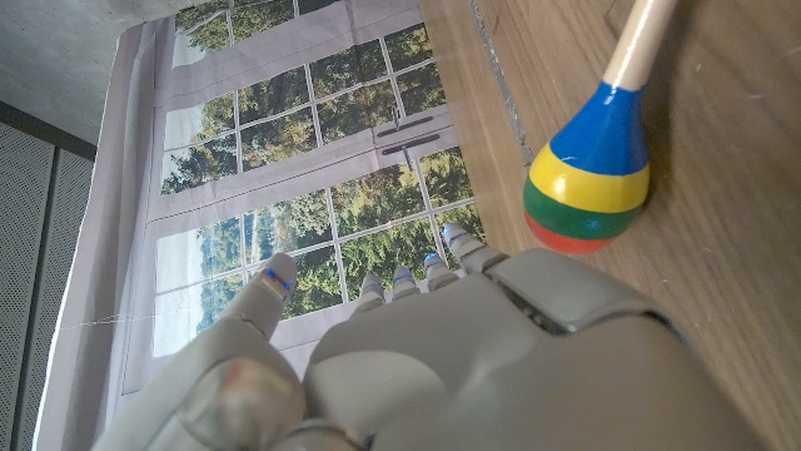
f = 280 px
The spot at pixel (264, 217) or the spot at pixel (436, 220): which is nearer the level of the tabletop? the spot at pixel (436, 220)
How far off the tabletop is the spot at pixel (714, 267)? 0.0 centimetres
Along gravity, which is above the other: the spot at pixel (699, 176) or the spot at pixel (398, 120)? the spot at pixel (398, 120)
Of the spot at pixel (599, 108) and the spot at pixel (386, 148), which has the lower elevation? the spot at pixel (599, 108)
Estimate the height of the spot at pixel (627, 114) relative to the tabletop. 2.4 centimetres
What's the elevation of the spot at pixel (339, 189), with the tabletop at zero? 26.3 centimetres
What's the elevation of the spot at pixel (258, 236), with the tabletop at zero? 45.0 centimetres
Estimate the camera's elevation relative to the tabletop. 12.5 centimetres
